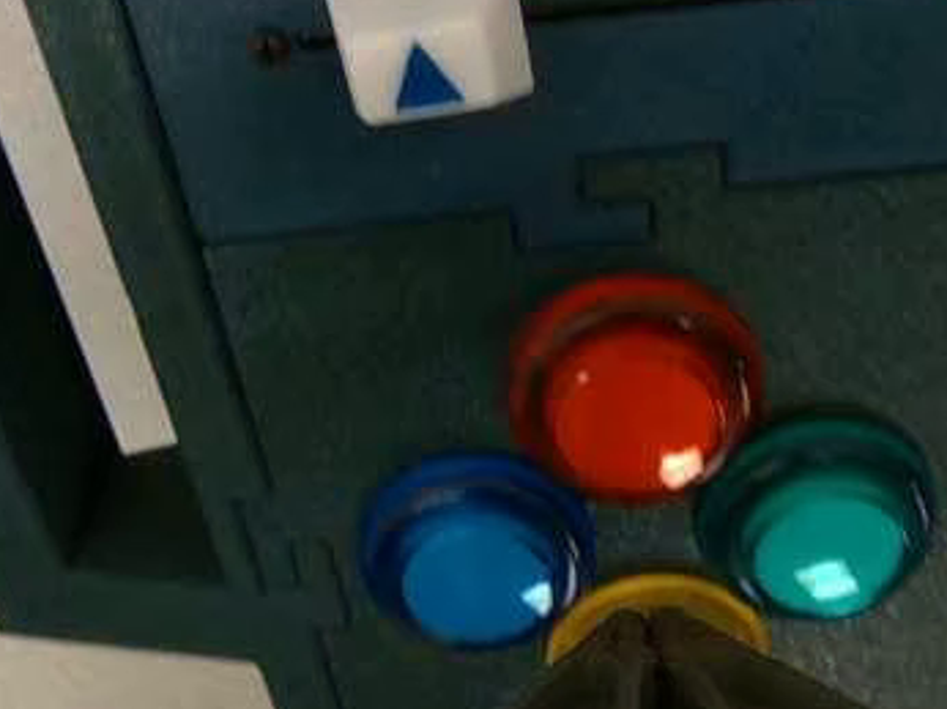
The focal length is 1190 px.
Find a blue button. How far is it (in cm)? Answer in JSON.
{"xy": [474, 540], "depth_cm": 15.7}
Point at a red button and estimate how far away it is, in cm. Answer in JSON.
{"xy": [636, 354], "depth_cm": 14.3}
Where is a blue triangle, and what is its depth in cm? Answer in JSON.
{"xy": [425, 88], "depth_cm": 11.5}
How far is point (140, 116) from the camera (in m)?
0.131
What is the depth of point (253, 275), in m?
0.143
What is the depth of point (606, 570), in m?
0.171
